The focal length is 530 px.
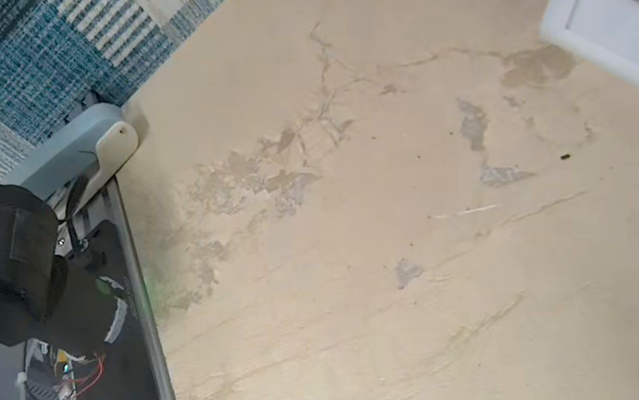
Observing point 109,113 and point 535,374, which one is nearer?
point 535,374

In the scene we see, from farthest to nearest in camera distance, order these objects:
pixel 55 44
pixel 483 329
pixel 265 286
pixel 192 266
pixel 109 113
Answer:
pixel 55 44 → pixel 109 113 → pixel 192 266 → pixel 265 286 → pixel 483 329

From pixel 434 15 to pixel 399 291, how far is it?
0.196 m

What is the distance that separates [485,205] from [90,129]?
0.363 metres

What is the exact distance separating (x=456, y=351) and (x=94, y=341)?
265 millimetres

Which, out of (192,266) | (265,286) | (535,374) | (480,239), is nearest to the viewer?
(535,374)

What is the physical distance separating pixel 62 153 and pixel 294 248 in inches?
10.60

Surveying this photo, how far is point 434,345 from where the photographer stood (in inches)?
11.50

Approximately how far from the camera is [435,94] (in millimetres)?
376

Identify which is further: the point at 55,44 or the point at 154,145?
the point at 55,44

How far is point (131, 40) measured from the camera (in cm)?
63.1

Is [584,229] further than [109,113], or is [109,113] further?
[109,113]

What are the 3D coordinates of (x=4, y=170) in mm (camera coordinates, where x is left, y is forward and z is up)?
(406, 645, 37)

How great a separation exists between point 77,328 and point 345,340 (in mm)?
204

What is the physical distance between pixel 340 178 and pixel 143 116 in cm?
26.8

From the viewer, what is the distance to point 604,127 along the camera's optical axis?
311mm

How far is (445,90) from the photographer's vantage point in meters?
0.375

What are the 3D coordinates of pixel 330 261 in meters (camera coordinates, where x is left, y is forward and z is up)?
(-0.005, 0.351, -0.039)

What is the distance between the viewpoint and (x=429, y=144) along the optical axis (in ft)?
1.180

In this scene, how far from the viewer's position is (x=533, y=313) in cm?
27.8

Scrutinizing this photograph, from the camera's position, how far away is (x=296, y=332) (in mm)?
336

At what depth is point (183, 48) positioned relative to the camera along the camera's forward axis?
574mm

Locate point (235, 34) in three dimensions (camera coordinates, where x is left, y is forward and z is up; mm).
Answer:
(86, 534, 146)
